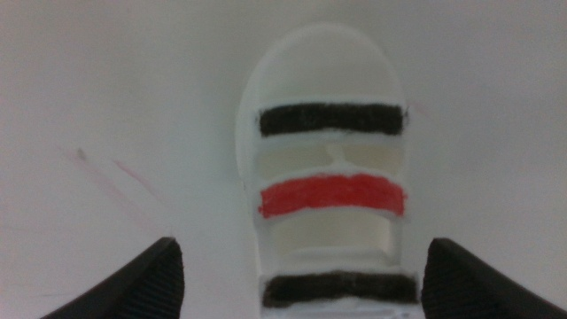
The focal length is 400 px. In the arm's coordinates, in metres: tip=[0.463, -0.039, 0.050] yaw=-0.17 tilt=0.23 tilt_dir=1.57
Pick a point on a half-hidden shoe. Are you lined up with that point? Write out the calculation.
Half-hidden shoe: at (323, 168)
Spot straight below the gripper: (305, 258)
Offset right in the image ≈ 0.005 m
Offset up in the image ≈ 0.027 m
Image right, in the arm's axes = (cos(yaw), sin(yaw)) = (cos(-0.17), sin(-0.17)) = (0.986, -0.169)
Image up, in the arm's axes = (-sin(yaw), cos(yaw)) = (0.169, 0.986)
Move = offset right * image right + offset up * image up = 0.005 * (0.986, -0.169) + 0.027 * (0.169, 0.986) = (0.009, 0.026) m
Target = tip + move = (0.463, -0.039) + (0.009, 0.026) = (0.472, -0.013) m
Length of the move = sqrt(0.009^2 + 0.026^2) = 0.028 m
Lined up (within 0.02 m)? 0.028 >= 0.02, so no
